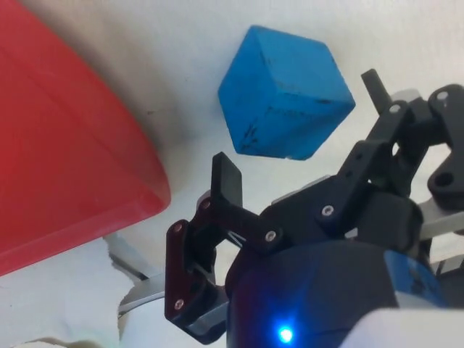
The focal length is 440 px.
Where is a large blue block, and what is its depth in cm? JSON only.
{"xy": [285, 91], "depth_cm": 20.9}
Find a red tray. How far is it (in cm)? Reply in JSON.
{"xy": [65, 151], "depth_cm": 27.7}
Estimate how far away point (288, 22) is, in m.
0.238
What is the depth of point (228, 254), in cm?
45.6
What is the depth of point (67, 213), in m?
0.332
